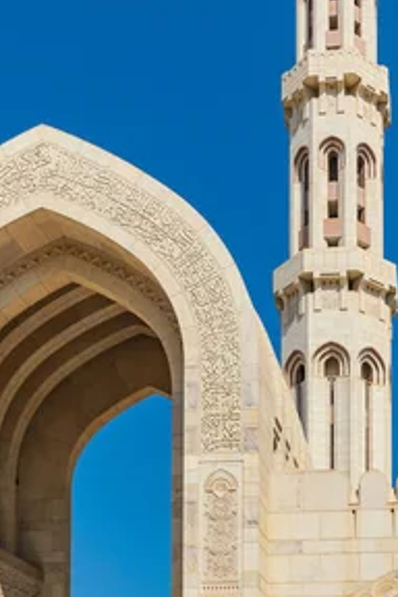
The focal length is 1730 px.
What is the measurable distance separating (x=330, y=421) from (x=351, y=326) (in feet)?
5.72

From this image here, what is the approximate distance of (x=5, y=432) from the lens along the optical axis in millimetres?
23661

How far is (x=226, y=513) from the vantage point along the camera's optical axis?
62.2 feet

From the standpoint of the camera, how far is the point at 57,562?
78.8 feet

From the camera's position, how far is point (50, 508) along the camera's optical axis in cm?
2415

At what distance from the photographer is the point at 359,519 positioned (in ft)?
65.1

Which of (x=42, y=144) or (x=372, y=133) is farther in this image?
(x=372, y=133)

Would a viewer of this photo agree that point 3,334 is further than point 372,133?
No

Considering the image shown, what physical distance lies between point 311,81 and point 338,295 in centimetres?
400

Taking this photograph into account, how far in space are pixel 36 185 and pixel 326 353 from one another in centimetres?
1150

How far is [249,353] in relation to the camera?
1927 centimetres

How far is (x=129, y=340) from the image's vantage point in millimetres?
24464

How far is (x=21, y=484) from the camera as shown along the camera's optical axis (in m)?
24.3

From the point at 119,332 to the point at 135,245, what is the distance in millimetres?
4094

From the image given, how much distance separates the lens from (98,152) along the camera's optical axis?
2015 cm

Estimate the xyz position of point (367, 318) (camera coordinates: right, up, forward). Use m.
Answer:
(3.01, -0.35, 30.88)

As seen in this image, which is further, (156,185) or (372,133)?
(372,133)

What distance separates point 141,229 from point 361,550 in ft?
14.6

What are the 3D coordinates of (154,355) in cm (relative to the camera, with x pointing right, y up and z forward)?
(-63, -81, 2445)

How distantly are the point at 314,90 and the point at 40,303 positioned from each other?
444 inches

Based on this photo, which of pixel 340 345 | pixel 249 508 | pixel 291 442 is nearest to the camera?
pixel 249 508

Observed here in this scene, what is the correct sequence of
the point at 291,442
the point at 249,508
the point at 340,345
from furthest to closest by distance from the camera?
the point at 340,345, the point at 291,442, the point at 249,508

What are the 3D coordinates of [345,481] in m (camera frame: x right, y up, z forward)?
(1.70, -2.13, 20.04)
